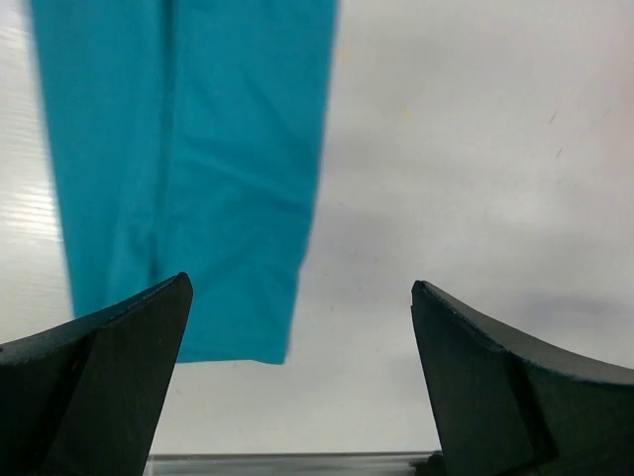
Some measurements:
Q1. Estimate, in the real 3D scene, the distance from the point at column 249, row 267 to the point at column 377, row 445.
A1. ~275 mm

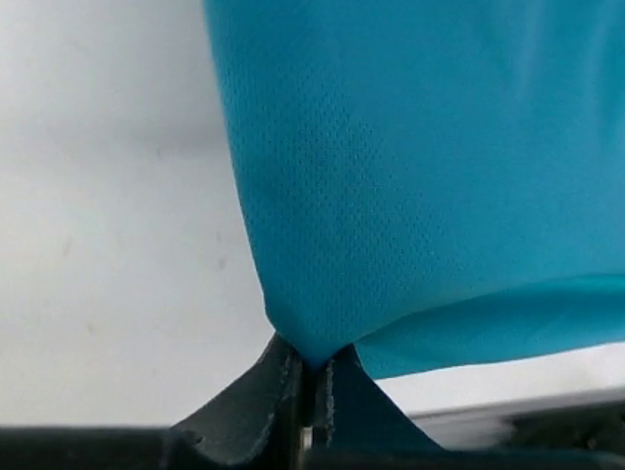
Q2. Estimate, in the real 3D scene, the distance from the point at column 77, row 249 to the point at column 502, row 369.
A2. ~270 mm

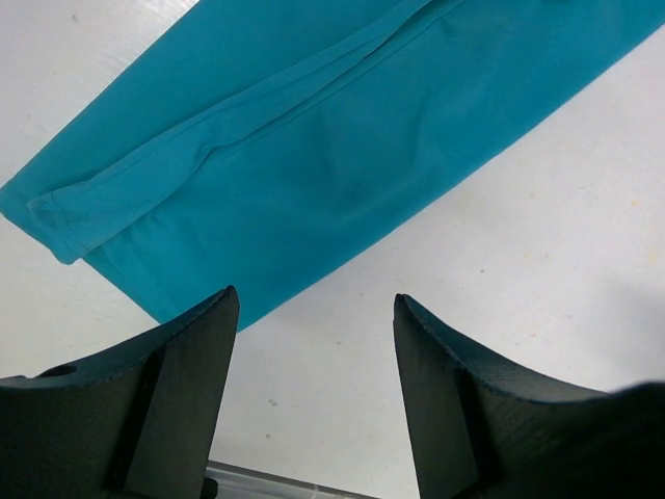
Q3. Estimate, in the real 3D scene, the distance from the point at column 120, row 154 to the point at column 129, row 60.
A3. ~58 mm

